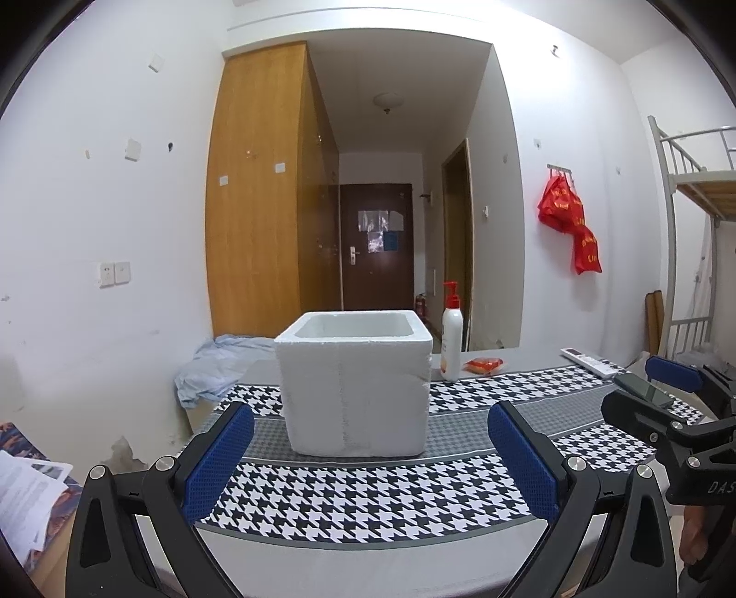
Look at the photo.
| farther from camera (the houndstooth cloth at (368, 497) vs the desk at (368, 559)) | the houndstooth cloth |
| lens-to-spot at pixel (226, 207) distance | 1.39 m |
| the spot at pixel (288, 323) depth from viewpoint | 1.55 m |
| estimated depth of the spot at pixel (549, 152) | 1.23 m |
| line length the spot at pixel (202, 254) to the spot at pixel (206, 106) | 0.95 m |
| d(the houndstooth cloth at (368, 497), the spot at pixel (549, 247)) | 1.63 m |
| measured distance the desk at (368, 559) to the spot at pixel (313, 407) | 0.18 m |
